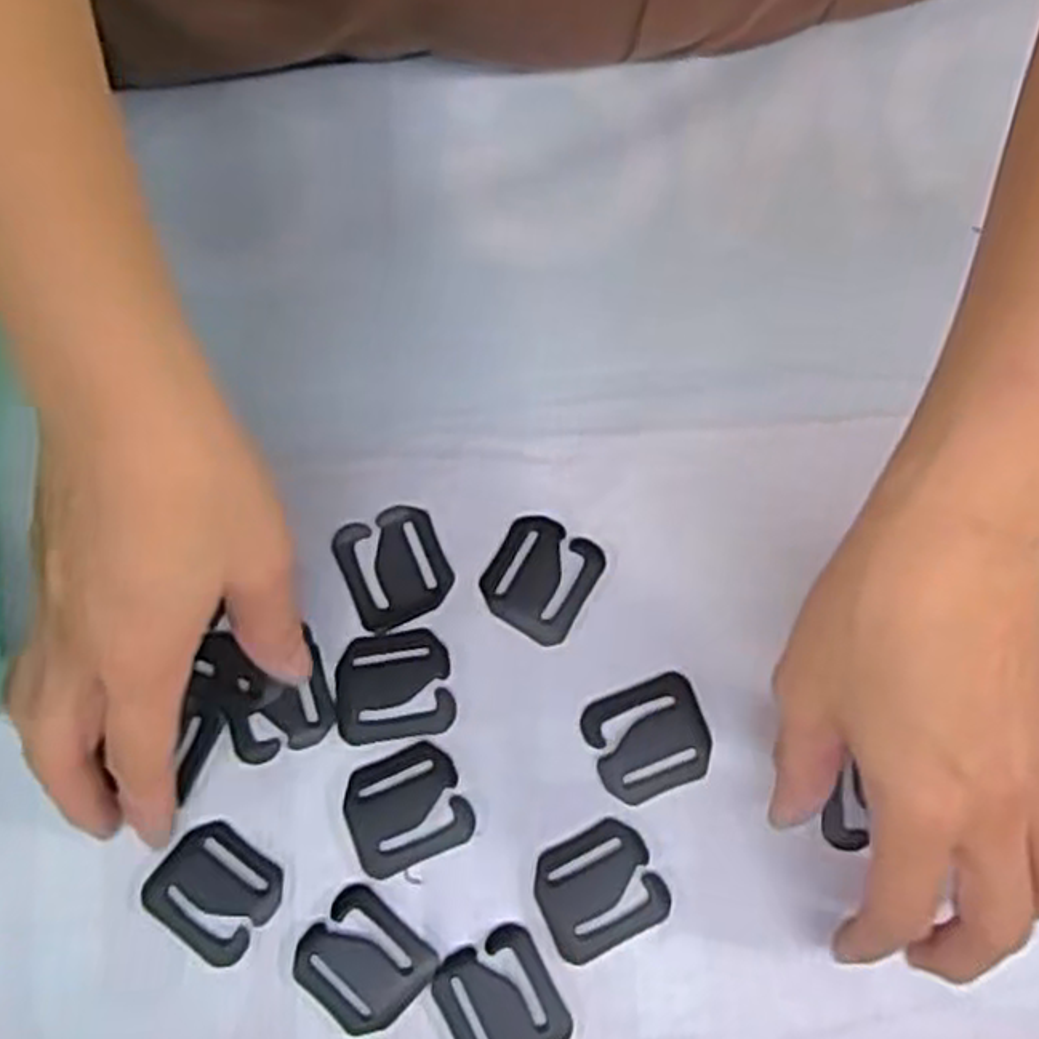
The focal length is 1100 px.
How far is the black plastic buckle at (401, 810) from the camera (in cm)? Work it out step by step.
Endpoints: (346, 825), (458, 775)
Physical span ≈ 4.0 cm
Apparent span = √((458 − 346)² + (825 − 775)²) = 123 px
Distance from the camera = focal length × physical span ÷ apparent span = 1100 × 4.0 ÷ 123 = 35.8 cm
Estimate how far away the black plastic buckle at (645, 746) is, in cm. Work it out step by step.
Endpoints: (596, 768), (707, 723)
Physical span ≈ 3.9 cm
Apparent span = √((707 − 596)² + (768 − 723)²) = 120 px
Distance from the camera = focal length × physical span ÷ apparent span = 1100 × 3.9 ÷ 120 = 35.8 cm
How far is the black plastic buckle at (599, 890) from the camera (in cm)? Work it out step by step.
Endpoints: (541, 913), (649, 855)
Physical span ≈ 3.9 cm
Apparent span = √((649 − 541)² + (913 − 855)²) = 123 px
Distance from the camera = focal length × physical span ÷ apparent span = 1100 × 3.9 ÷ 123 = 34.9 cm
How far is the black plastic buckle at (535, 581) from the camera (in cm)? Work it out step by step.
Endpoints: (563, 526), (507, 625)
Physical span ≈ 3.9 cm
Apparent span = √((563 − 507)² + (625 − 526)²) = 114 px
Distance from the camera = focal length × physical span ÷ apparent span = 1100 × 3.9 ÷ 114 = 37.6 cm
